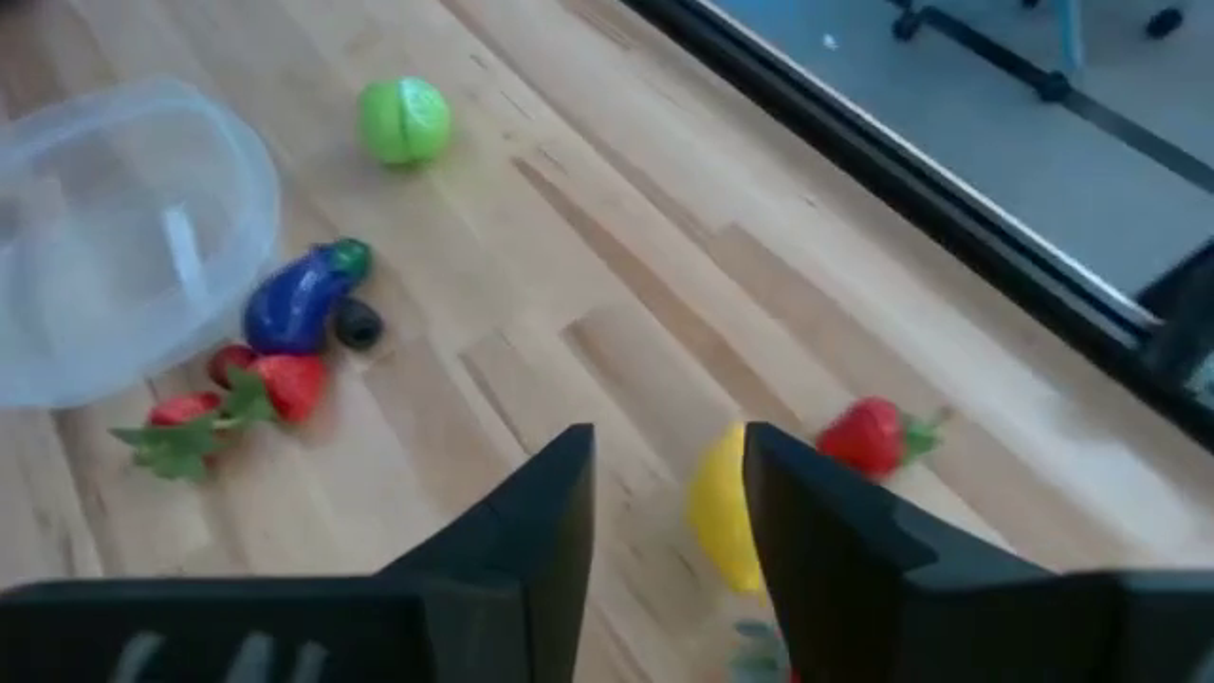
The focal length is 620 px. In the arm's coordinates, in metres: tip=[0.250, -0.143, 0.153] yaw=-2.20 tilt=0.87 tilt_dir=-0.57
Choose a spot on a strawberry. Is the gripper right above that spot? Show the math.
Strawberry: at (875, 439)
Spot straight below the gripper: (672, 586)
Gap right in the picture ≈ 0.083 m
Gap up in the picture ≈ 0.051 m
Picture right, in the arm's axes = (cos(yaw), sin(yaw)) = (cos(-2.20), sin(-2.20)) = (-0.589, -0.808)
Picture up, in the arm's axes = (-sin(yaw), cos(yaw)) = (0.808, -0.589)
Move = gap right × picture right + gap up × picture up = 0.083 × (-0.589, -0.808) + 0.051 × (0.808, -0.589) = (-0.008, -0.097) m
New position = tip + move = (0.250, -0.143) + (-0.008, -0.097) = (0.242, -0.240) m
Distance to move = √((-0.008)² + (-0.097)²) = 0.097 m
Lined up (within 0.02 m)? 0.097 ≥ 0.02, so no
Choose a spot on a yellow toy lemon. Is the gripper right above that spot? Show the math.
Yellow toy lemon: at (717, 515)
Spot straight below the gripper: (672, 586)
Gap right in the picture ≈ 0.018 m
Gap up in the picture ≈ 0.022 m
Picture right, in the arm's axes = (cos(yaw), sin(yaw)) = (cos(-2.20), sin(-2.20)) = (-0.589, -0.808)
Picture up, in the arm's axes = (-sin(yaw), cos(yaw)) = (0.808, -0.589)
Move = gap right × picture right + gap up × picture up = 0.018 × (-0.589, -0.808) + 0.022 × (0.808, -0.589) = (0.007, -0.028) m
New position = tip + move = (0.250, -0.143) + (0.007, -0.028) = (0.257, -0.171) m
Distance to move = √(0.007² + (-0.028)²) = 0.029 m
Lined up (within 0.02 m)? 0.029 ≥ 0.02, so no
